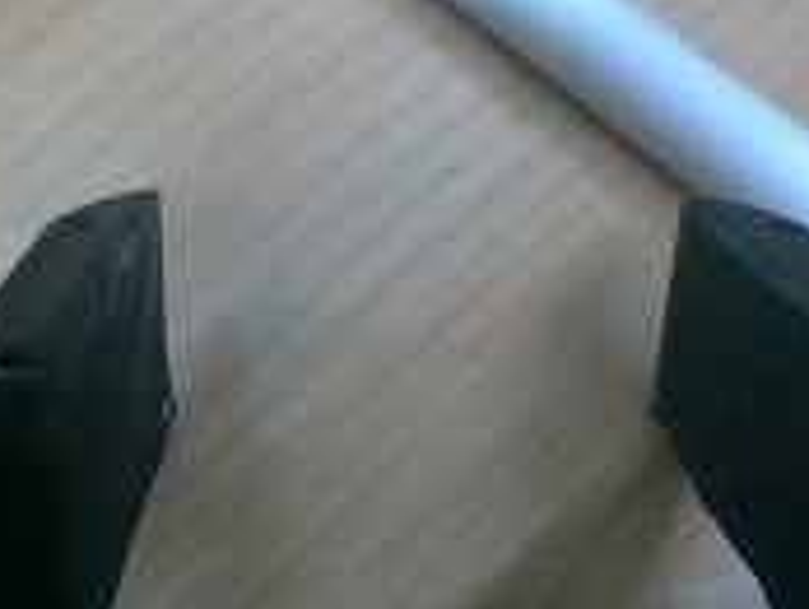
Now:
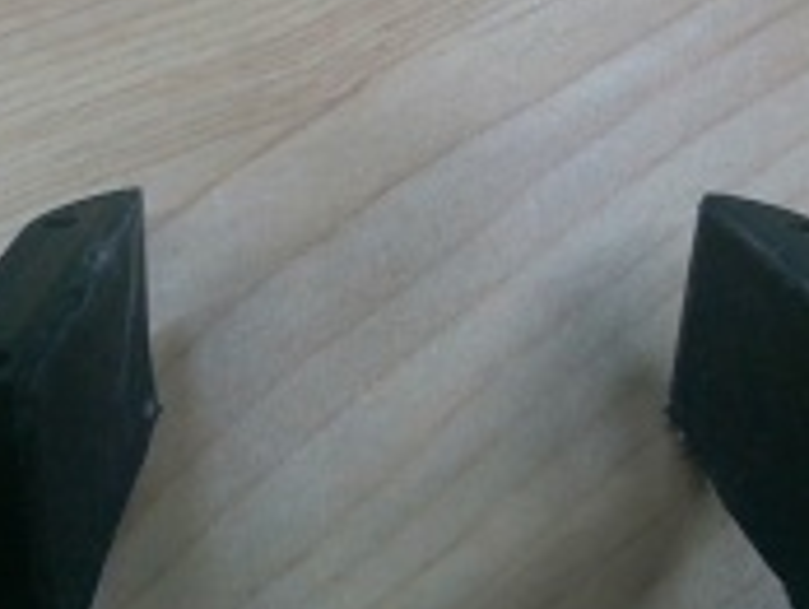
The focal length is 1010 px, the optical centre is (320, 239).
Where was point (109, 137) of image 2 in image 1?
out of view
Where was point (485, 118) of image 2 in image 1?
out of view
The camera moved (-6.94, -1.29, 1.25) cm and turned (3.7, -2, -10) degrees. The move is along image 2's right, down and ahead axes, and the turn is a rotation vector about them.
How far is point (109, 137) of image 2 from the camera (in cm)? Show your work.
Match in image 1: out of view, so can't triangulate
Estimated depth ≈ 12.2 cm
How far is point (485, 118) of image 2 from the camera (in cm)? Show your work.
Match in image 1: out of view, so can't triangulate
Estimated depth ≈ 12.3 cm
